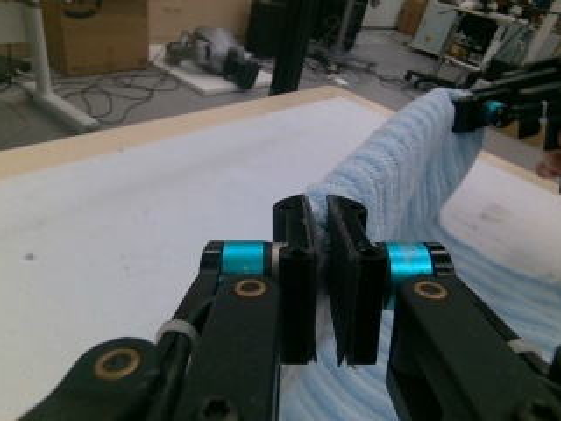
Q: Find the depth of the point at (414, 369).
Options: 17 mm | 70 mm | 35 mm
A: 70 mm
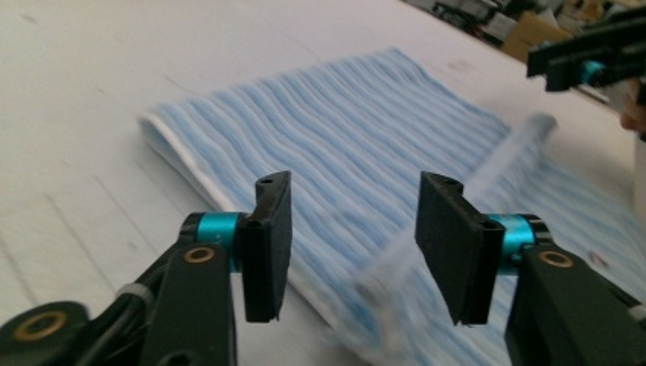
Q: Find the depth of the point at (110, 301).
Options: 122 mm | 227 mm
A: 122 mm
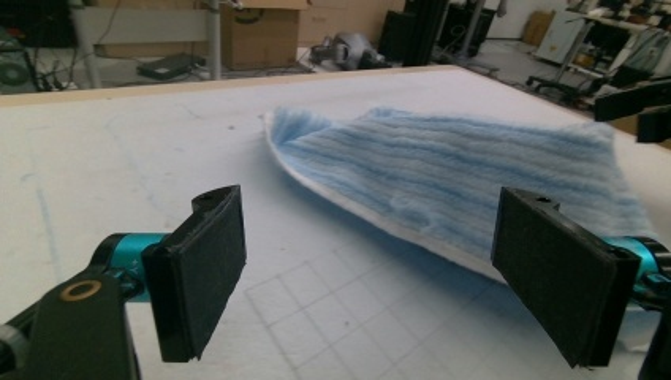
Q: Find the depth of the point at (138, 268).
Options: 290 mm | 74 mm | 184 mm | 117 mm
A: 74 mm
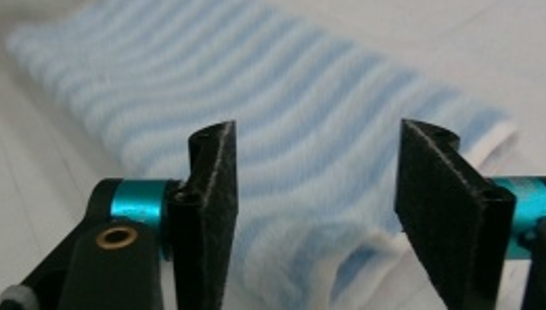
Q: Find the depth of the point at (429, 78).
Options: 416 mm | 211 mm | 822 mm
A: 211 mm
